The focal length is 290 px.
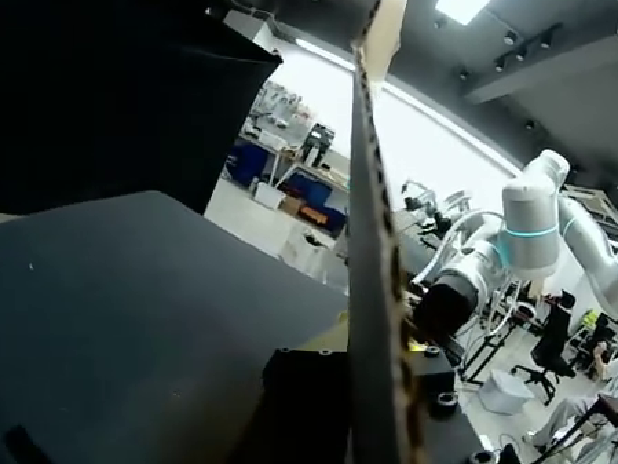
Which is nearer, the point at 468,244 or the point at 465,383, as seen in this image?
the point at 468,244

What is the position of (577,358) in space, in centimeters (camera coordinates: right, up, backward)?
(274.1, -144.8, -186.4)

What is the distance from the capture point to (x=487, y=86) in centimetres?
301.7

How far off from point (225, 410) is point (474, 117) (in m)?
5.00

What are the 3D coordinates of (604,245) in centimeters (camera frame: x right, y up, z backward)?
(58.4, -4.0, -35.4)

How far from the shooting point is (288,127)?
15.488 ft

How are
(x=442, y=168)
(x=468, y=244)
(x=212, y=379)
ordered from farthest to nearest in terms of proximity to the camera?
(x=442, y=168) > (x=468, y=244) > (x=212, y=379)

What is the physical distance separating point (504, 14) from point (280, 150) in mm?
3596

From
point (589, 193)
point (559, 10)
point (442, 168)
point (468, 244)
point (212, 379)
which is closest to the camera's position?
point (212, 379)

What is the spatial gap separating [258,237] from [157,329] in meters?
2.64

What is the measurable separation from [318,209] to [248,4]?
3914 mm

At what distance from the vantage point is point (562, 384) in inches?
93.16

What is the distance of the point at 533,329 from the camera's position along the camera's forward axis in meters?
4.22

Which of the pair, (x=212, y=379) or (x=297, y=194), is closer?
(x=212, y=379)

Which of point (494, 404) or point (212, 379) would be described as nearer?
point (212, 379)

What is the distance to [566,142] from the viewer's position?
128.20 inches

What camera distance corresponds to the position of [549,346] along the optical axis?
6.589 feet

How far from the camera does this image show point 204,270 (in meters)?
0.53

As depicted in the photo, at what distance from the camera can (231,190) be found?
3969 millimetres

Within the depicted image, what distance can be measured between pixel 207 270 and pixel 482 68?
4485 millimetres

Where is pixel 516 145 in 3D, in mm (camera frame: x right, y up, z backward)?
(3491, 1480, -3865)

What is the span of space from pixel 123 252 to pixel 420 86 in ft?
15.38

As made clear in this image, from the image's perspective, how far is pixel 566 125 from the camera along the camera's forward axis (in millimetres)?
2852
